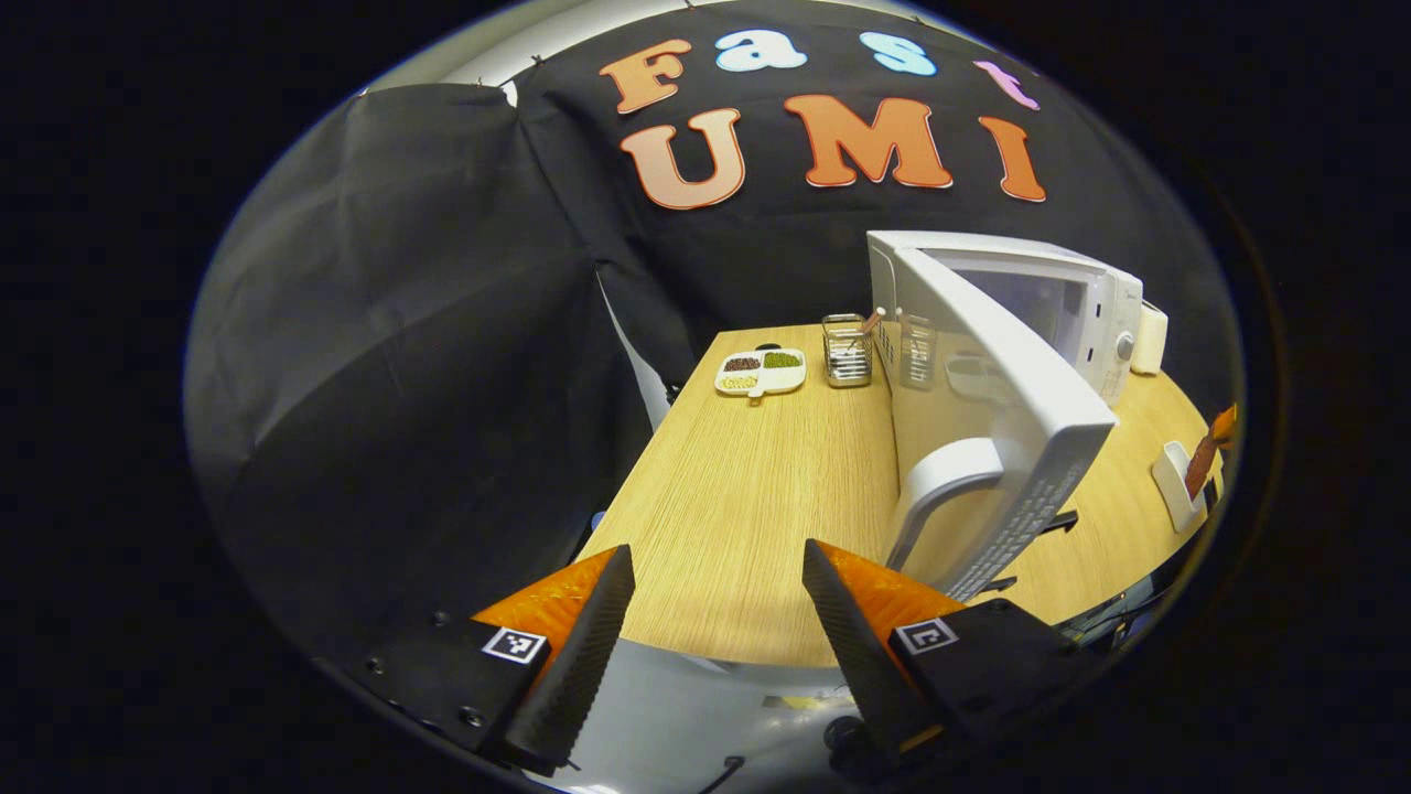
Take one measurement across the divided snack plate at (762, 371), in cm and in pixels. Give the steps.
Actual size ≈ 17.7 cm
Edges: (714, 382), (806, 364)
Size in the image = √((806 − 714)² + (382 − 364)²) = 94 px
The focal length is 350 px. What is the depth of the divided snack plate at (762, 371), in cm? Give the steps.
Distance from the camera = focal length × actual size ÷ size in the image = 350 × 17.7 ÷ 94 = 65.9 cm
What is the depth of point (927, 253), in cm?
32.9
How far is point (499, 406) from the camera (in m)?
0.654
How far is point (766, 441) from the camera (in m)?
0.477
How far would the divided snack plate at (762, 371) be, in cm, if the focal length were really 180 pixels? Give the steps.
Distance from the camera = focal length × actual size ÷ size in the image = 180 × 17.7 ÷ 94 = 33.9 cm
